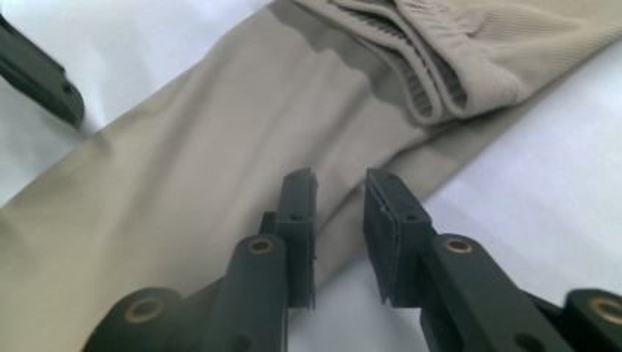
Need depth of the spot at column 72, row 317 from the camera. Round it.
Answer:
From the lens, the spot at column 72, row 317 is about 4 inches away.
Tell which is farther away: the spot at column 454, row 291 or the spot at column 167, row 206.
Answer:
From the camera's viewpoint, the farther of the spot at column 454, row 291 and the spot at column 167, row 206 is the spot at column 167, row 206.
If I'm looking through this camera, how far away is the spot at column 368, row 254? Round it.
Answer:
Looking through the camera, the spot at column 368, row 254 is about 4 inches away.
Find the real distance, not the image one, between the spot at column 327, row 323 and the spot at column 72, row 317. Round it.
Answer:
Taking depth into account, the spot at column 327, row 323 and the spot at column 72, row 317 are 3 inches apart.
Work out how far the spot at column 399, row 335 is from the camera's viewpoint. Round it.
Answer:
The depth of the spot at column 399, row 335 is 4 inches.
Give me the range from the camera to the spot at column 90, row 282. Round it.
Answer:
The camera sees the spot at column 90, row 282 at a depth of 4 inches.
